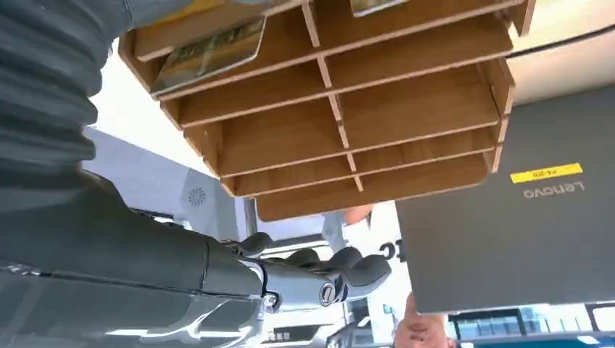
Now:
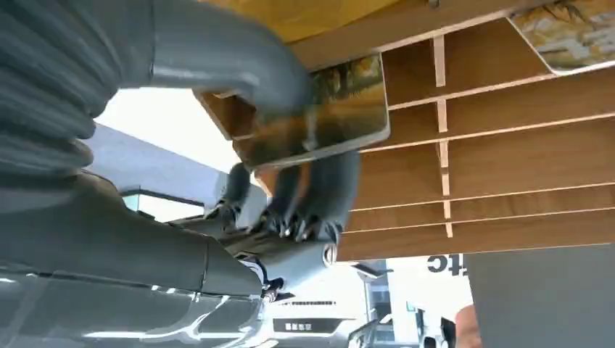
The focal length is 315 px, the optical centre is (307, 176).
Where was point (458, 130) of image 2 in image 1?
[341, 84]
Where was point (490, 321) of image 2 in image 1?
[415, 276]
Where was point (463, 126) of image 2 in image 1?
[343, 80]
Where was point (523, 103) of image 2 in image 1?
[387, 61]
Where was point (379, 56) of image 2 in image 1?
[264, 18]
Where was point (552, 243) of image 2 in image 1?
[440, 188]
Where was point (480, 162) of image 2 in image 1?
[373, 119]
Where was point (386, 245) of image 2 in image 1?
[310, 203]
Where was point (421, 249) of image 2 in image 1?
[339, 203]
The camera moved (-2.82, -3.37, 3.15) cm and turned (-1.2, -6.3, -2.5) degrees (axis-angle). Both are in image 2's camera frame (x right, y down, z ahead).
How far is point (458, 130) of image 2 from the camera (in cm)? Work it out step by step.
In image 1: (341, 84)
Lens distortion: small
Corrected for the turn = (341, 84) rotated by (1.2, 6.3, 2.5) degrees = (381, 77)
Parallax in x = 381 − 458 = -77 px
Pixels from centre = 381 − 307 = 74 px
Depth = (focal length × move right − pixels from centre × move ahead) / parallax = (315 × (-2.82) − 74 × 3.15) / (-77) = (-888.3 − 233.1) / (-77) = -1121.4 / (-77) = 14.6 cm
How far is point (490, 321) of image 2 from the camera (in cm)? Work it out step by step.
In image 1: (415, 276)
Lens distortion: small
Corrected for the turn = (415, 276) rotated by (1.2, 6.3, 2.5) degrees = (450, 279)
Parallax in y = 279 − 321 = -42 px
Pixels from centre = 279 − 176 = 103 px
Depth = (focal length × move down − pixels from centre × move ahead) / parallax = (315 × (-3.37) − 103 × 3.15) / (-42) = (-1061.55 − 324.45) / (-42) = -1386 / (-42) = 33.0 cm
